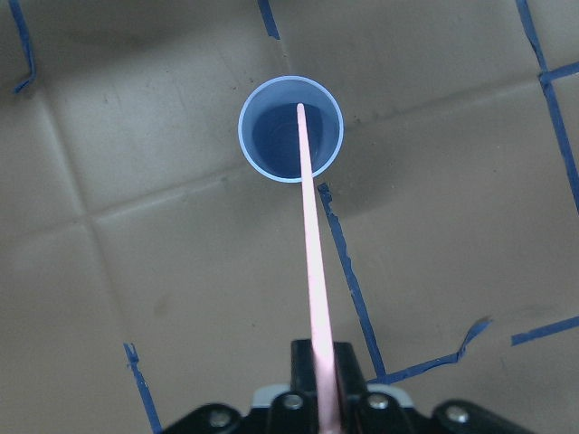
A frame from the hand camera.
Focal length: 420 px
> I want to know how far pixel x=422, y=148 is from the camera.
41.2 centimetres
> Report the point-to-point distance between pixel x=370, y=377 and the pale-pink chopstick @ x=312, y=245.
30.3 centimetres
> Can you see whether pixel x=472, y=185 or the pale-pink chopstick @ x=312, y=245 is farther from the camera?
pixel x=472, y=185
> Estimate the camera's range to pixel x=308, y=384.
12.5 centimetres
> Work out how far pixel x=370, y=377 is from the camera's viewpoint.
42.4 centimetres
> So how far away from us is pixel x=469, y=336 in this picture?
42.0 centimetres
